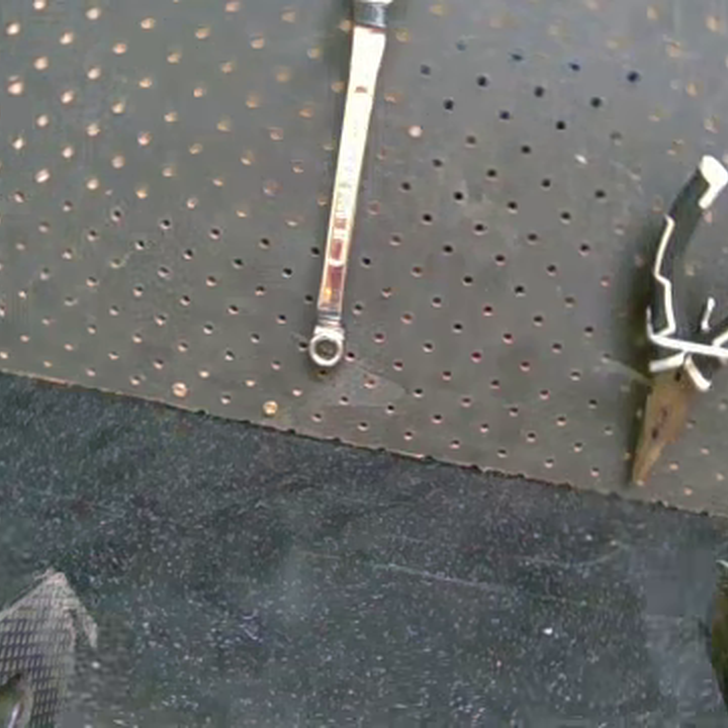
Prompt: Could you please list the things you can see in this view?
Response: I can see a wrench, a pair of pliers with dark and white handles, a board full of holes, and a dark speckled surface.

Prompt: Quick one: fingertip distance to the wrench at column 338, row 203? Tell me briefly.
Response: About 0.248 m from the wrench at column 338, row 203.

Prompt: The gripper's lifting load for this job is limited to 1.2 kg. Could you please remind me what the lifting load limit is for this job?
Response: The lifting load limit for this job is 1.2 kg.

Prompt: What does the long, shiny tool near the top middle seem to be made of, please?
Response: It seems to be made of shiny metal.

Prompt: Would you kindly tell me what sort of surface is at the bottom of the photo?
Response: A dark, speckled flat surface

